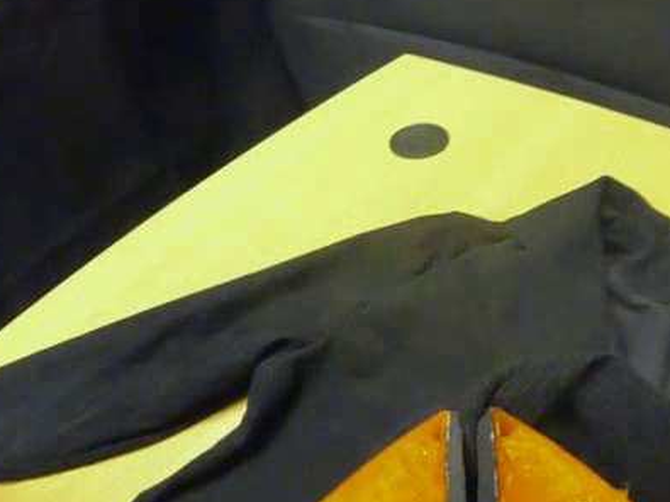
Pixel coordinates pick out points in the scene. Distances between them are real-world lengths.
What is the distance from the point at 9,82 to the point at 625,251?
0.872 meters

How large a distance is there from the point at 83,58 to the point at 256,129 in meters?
0.377

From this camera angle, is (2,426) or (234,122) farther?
(234,122)

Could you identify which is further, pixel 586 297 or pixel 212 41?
pixel 212 41

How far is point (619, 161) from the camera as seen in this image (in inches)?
15.31

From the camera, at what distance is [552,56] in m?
0.551

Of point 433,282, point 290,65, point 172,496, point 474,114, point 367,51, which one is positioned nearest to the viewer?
point 172,496

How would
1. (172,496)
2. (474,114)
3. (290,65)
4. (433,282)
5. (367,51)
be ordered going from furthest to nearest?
(290,65)
(367,51)
(474,114)
(433,282)
(172,496)

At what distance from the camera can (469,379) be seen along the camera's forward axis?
28.7 cm

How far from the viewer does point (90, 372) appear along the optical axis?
1.167 feet

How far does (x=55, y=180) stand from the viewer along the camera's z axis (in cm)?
88.8

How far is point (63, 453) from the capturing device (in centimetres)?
32.2

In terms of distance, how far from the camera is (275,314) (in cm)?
35.3

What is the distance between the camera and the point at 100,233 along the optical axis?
1008mm

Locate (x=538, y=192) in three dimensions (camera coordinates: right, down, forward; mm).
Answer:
(146, -49, 382)

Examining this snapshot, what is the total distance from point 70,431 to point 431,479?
1.056ft

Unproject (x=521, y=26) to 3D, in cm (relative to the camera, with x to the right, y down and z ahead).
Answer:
(19.9, -28.7, 55.3)

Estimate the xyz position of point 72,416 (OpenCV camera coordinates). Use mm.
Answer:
(-190, 129, 344)

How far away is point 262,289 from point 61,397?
0.581 feet

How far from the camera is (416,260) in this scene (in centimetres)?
35.6

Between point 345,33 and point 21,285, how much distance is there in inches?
30.60

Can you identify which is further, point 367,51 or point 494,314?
point 367,51

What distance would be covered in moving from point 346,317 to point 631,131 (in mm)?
304
